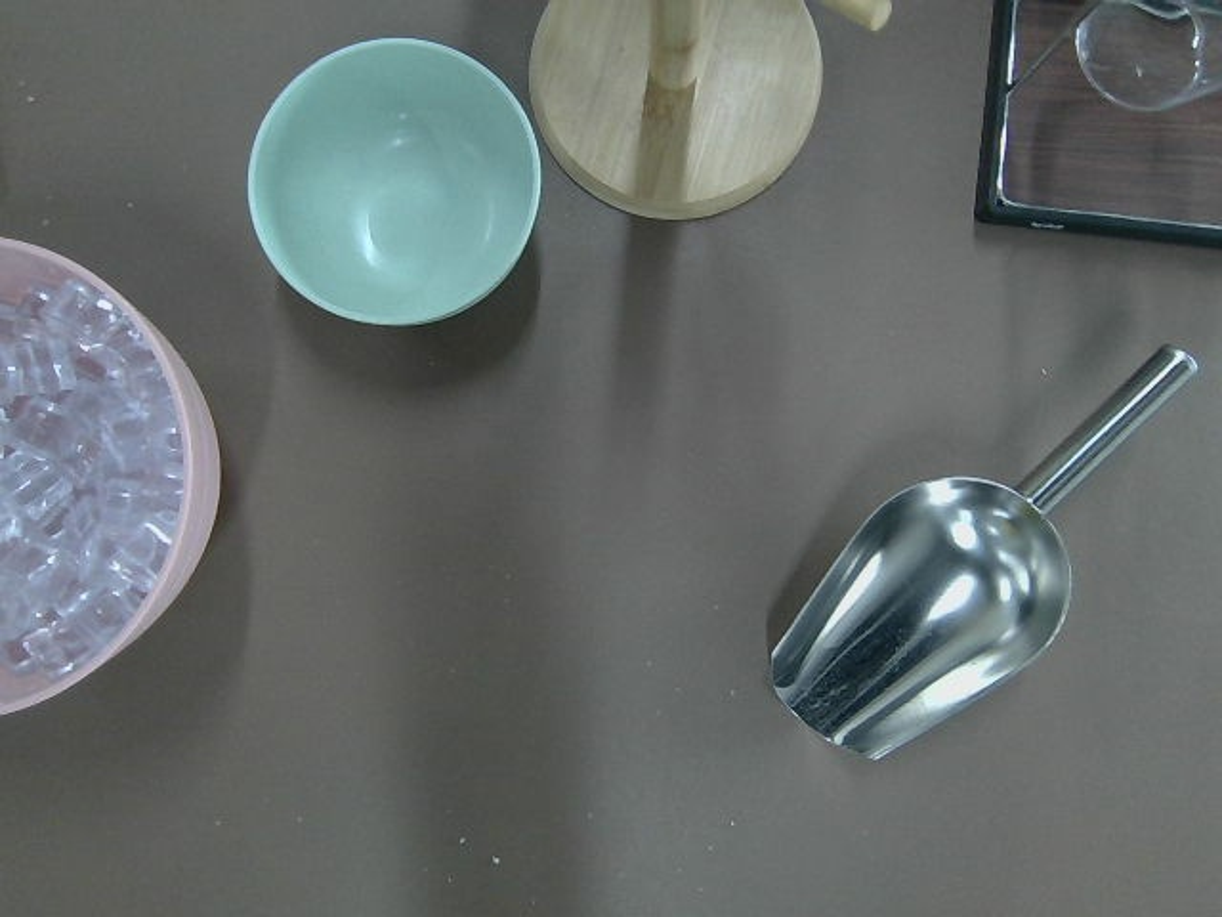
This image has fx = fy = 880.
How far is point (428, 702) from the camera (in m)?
0.443
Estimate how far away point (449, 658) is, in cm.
44.4
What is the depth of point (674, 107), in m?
0.448
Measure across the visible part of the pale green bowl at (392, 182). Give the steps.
Physical span: about 13.3 cm
Edge pixels: (249, 181), (539, 181)
Span in the image = 539 - 249 = 290 px
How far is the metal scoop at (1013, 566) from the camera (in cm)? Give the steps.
Physical span: about 8.3 cm
Edge pixels: (951, 477), (1057, 630)
Span in the image = sqrt((1057 - 951)^2 + (630 - 477)^2) = 186 px
Depth = focal length * physical span / span in the image = 880 * 8.3 / 186 = 39.3 cm
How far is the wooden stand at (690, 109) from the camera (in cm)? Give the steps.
Physical span: about 14.2 cm
Edge pixels: (535, 109), (814, 109)
Span in the image = 814 - 535 = 279 px
Depth = focal length * physical span / span in the image = 880 * 14.2 / 279 = 44.8 cm
